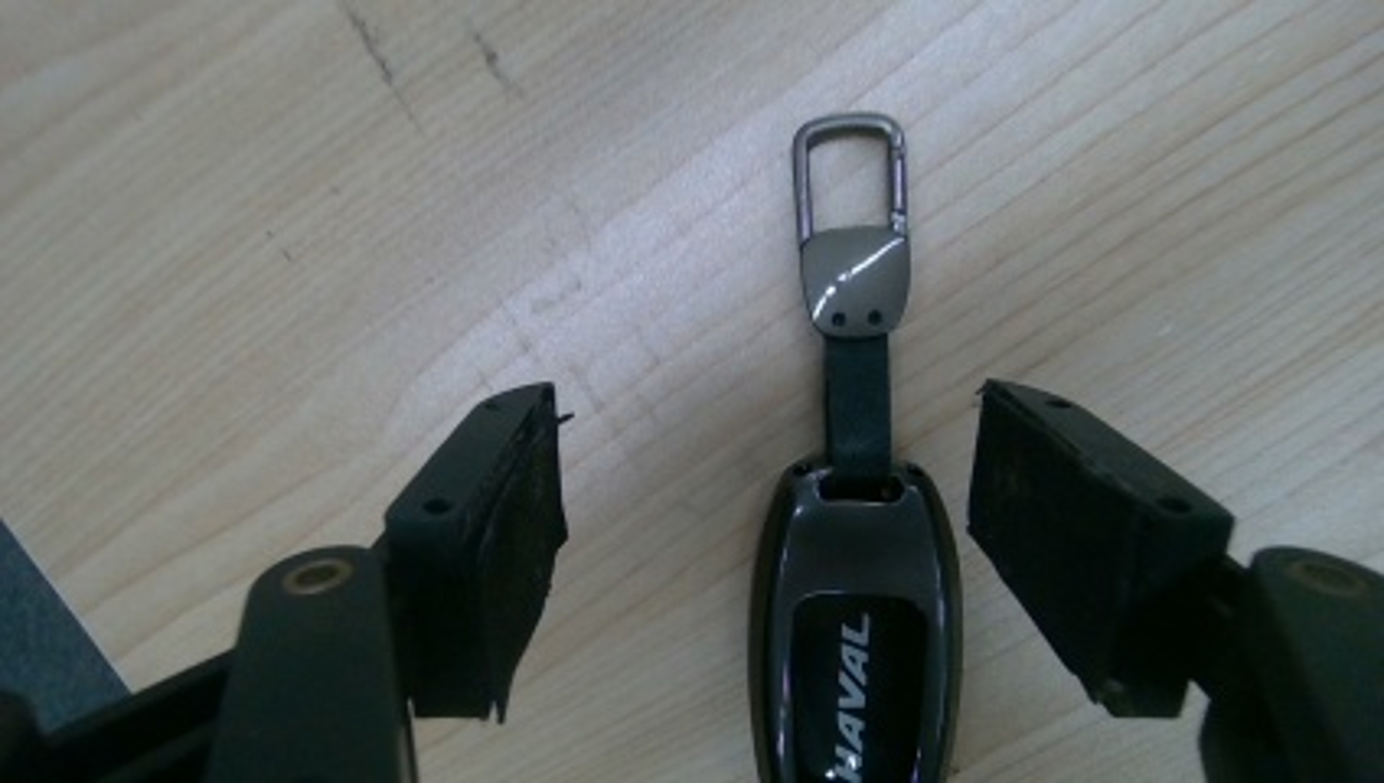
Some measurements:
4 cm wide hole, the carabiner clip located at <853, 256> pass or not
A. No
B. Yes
B
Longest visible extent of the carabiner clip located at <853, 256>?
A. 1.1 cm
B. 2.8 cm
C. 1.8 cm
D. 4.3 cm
D
